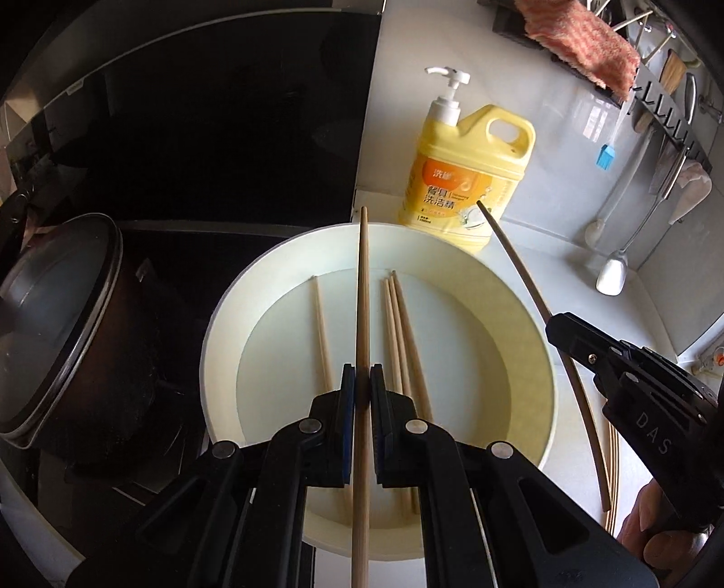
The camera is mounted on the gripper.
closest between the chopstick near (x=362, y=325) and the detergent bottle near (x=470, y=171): chopstick
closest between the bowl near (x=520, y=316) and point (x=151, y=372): point (x=151, y=372)
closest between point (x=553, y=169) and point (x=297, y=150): point (x=297, y=150)
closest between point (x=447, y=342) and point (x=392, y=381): point (x=392, y=381)
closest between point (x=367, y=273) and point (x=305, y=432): point (x=305, y=432)
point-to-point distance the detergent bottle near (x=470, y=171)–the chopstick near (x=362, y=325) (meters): 0.241
